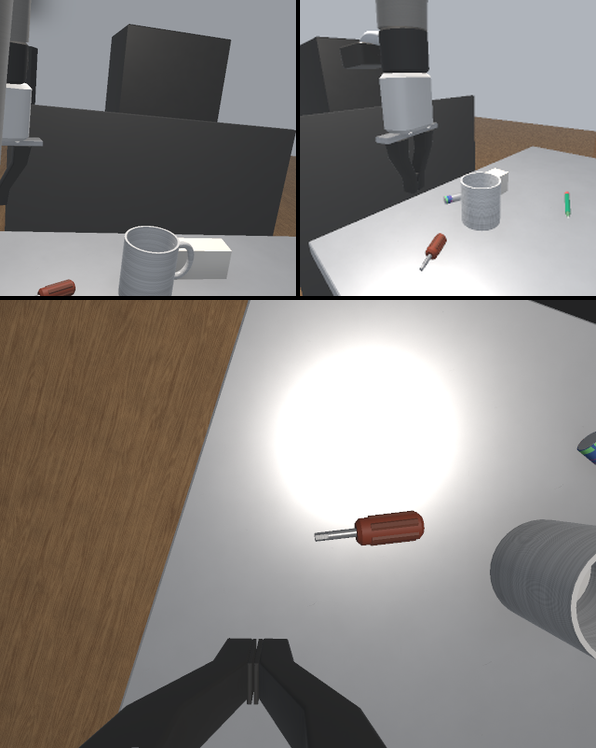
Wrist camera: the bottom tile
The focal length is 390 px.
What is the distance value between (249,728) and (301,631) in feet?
0.309

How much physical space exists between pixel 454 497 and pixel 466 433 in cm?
5.0

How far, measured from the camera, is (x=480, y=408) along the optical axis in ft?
0.976

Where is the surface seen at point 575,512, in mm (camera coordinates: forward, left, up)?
(306, -218, 9)

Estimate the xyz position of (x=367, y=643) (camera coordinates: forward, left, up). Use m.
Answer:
(0.314, -0.056, -0.096)

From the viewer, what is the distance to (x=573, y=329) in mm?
293

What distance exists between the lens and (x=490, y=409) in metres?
0.298

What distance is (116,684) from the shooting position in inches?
44.21

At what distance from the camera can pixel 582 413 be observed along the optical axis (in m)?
0.299

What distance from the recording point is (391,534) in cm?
28.4

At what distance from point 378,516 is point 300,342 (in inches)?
5.66

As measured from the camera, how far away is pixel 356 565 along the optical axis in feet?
1.010

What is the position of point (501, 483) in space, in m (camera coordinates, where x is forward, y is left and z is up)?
(0.303, -0.158, 0.031)

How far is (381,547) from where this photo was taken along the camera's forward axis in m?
0.307

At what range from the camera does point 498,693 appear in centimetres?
31.9
